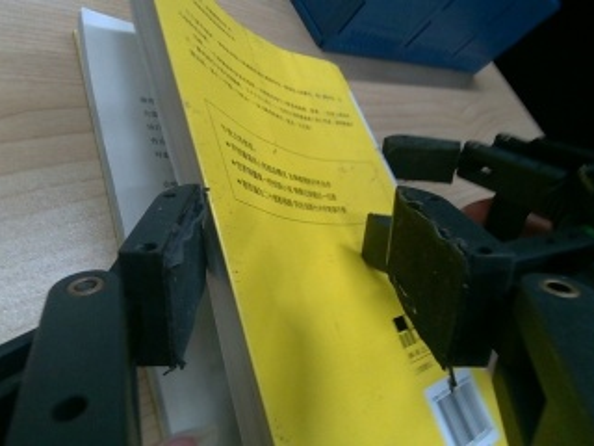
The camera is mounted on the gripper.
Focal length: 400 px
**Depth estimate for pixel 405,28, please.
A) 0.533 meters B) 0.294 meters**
B)

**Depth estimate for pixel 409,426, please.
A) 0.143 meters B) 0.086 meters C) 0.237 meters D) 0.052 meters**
A)

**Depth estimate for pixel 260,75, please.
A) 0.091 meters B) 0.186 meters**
B)

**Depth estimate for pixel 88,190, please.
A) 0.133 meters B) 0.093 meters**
A)

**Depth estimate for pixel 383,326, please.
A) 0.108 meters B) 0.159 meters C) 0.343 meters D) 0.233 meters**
B)

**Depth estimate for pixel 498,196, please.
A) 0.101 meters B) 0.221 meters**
B)

